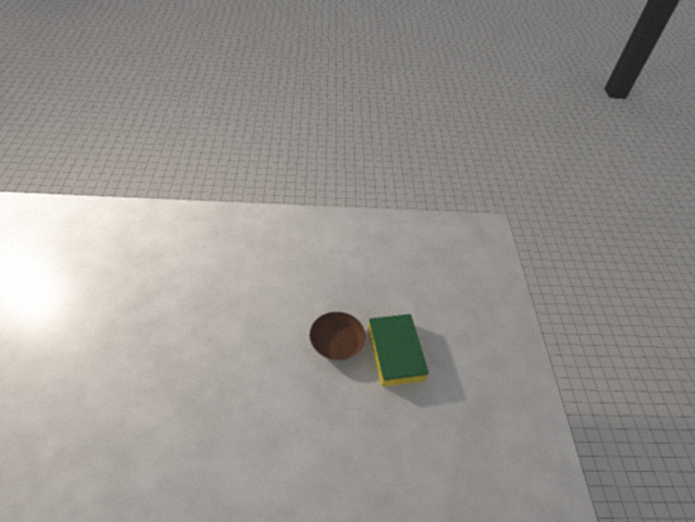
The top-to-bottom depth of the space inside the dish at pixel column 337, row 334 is 1.9 centimetres.
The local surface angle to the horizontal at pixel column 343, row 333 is 0°.
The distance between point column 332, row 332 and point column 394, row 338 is 10.6 centimetres.
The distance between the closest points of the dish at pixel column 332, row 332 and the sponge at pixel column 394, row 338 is 1.0 centimetres.
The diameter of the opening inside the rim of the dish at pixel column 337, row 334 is 9.1 centimetres.
